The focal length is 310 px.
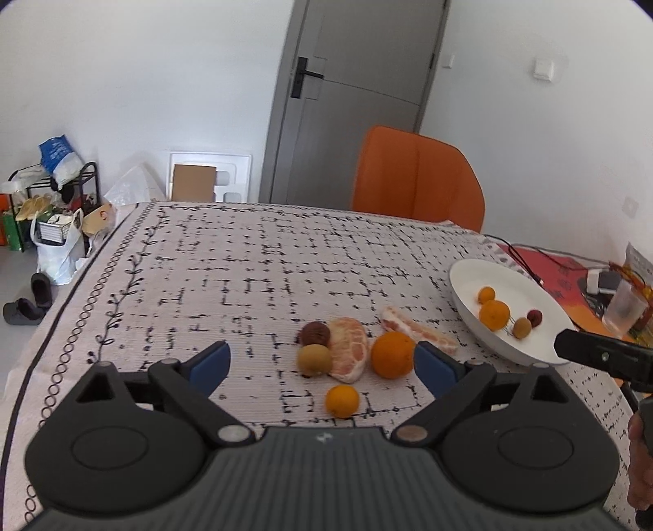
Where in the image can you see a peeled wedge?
(416, 330)

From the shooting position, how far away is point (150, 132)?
1.338 m

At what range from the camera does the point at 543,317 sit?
35.0 cm

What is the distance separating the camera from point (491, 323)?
1.021ft

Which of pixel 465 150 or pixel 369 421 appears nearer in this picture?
pixel 369 421

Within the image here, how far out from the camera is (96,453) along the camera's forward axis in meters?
0.042

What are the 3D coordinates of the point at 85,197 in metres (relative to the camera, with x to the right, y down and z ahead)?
(-1.400, -0.444, 1.339)

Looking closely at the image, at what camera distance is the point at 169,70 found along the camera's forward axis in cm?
117.8

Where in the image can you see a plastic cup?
(625,306)

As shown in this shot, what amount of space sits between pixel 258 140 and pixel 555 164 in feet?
4.729

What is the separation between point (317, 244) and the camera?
1.361 ft

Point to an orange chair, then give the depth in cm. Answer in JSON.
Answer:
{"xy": [416, 176], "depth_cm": 84.9}

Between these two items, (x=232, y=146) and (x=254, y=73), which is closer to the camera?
(x=254, y=73)

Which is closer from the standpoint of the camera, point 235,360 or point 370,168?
point 235,360

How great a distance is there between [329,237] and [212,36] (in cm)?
148.4

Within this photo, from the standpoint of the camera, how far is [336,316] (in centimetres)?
29.9

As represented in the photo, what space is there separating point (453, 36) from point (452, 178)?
1181 mm

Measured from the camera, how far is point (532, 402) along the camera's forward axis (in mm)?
61

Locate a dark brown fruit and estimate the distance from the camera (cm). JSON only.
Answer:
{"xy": [315, 333], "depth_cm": 25.1}

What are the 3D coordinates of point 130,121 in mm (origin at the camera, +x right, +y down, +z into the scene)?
(-1065, -828, 1268)

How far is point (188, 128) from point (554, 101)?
173.2cm

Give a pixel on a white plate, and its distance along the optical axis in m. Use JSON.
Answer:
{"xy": [527, 282], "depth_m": 0.389}

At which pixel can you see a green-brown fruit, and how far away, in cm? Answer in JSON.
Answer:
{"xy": [314, 360], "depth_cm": 22.8}
